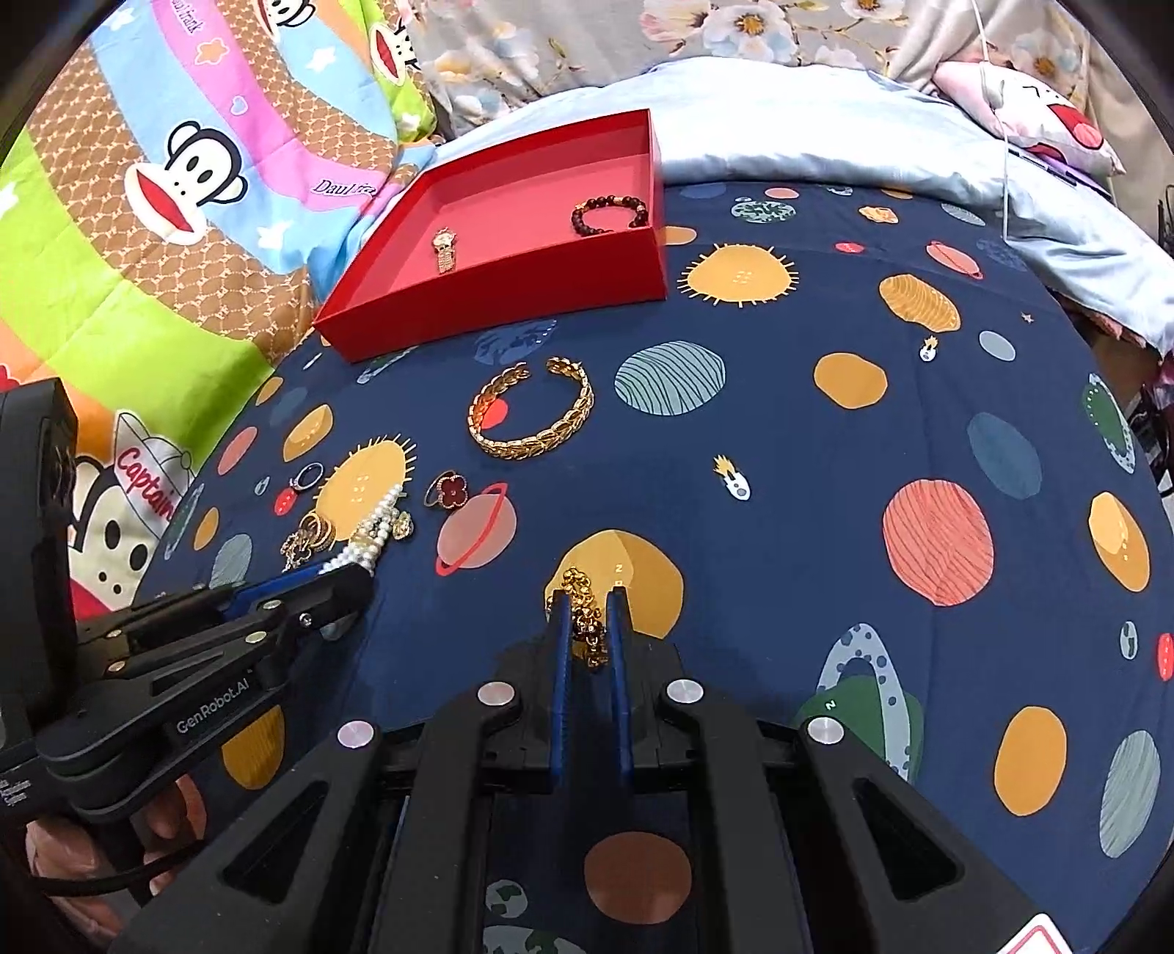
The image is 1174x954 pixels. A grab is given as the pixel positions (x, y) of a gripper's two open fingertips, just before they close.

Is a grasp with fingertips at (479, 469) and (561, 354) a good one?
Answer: Yes

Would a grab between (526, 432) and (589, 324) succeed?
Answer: No

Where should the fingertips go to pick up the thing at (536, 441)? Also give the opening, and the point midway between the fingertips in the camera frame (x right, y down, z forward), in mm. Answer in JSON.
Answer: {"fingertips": [[453, 446], [607, 368]], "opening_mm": 80, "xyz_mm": [-28, -40, 205]}

